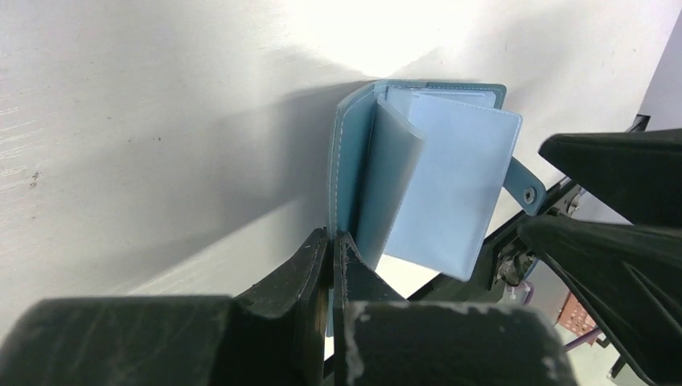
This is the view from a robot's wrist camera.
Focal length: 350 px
Is it the point at (213, 61) or the point at (560, 314) that's farther from the camera? Answer: the point at (560, 314)
Depth estimate for the point at (495, 190), please. Answer: 198 mm
When you look at this photo, can you tell me which of the two, the point at (636, 93) or the point at (223, 90), is positioned farther away from the camera that took it? Answer: the point at (636, 93)
Given the point at (380, 52) and the point at (49, 72), return the one closer to the camera. Answer: the point at (49, 72)
Could you tell me how far apart the point at (49, 72) and the point at (213, 61) really are? Answer: 46 mm
